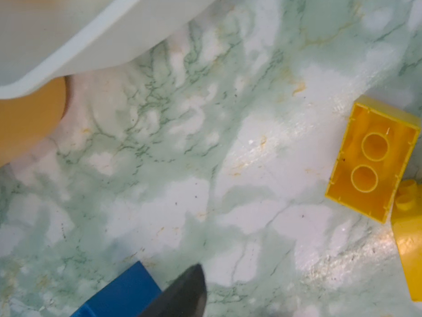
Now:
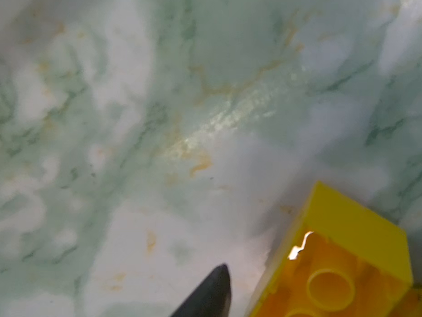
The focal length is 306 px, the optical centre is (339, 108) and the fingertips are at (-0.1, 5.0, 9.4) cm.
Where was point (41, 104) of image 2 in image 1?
[214, 51]
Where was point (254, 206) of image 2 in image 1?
[329, 116]
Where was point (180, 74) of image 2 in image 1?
[293, 32]
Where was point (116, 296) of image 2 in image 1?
[235, 181]
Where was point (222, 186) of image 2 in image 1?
[310, 102]
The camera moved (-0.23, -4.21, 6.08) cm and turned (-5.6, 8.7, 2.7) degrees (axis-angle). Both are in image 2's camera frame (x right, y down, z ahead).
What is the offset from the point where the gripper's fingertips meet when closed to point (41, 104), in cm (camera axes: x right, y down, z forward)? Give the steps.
In image 1: (214, 51)
Lens distortion: small
With the camera's turn undone = (214, 51) rotated by (5.6, -8.7, -2.7) degrees = (148, 21)
Shift in x = 148 - 41 = 107 px
Pixels from centre = 148 - 339 = -191 px
Depth = (focal length * move right - pixels from centre * move ahead) / shift = (306 * (-0.23) - (-191) * 6.08) / 107 = (-70.38 - (-1161.28)) / 107 = 1090.9 / 107 = 10.2 cm
Right of the camera = (x - centre x) * depth / focal length = (41 - 339) * 10.2 / 306 = -9.9 cm
Down from the camera = (y - centre y) * depth / focal length = (104 - 108) * 10.2 / 306 = -0.1 cm
From the fingertips = (right, down, depth) - fingertips = (-9.9, -0.1, 10.2) - (-0.1, 5.0, 9.4) = (-9.8, -5.1, 0.8) cm
If I closed now, would that point be between the fingertips? no
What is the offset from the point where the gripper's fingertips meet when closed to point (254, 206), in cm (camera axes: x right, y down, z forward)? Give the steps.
In image 1: (329, 116)
Lens distortion: small
With the camera's turn undone = (329, 116) rotated by (5.6, -8.7, -2.7) degrees = (281, 87)
Shift in y = 87 - 206 = -119 px
Pixels from centre = 87 - 108 = -21 px
Depth = (focal length * move down - pixels from centre * move ahead) / shift = (306 * (-4.21) - (-21) * 6.08) / (-119) = (-1288.26 - (-127.68)) / (-119) = -1160.58 / (-119) = 9.8 cm
Right of the camera: about -2.7 cm
Down from the camera: about 2.9 cm
From the fingertips = (right, down, depth) - fingertips = (-2.7, 2.9, 9.8) - (-0.1, 5.0, 9.4) = (-2.6, -2.1, 0.4) cm
If I closed now, would that point be between the fingertips? maybe
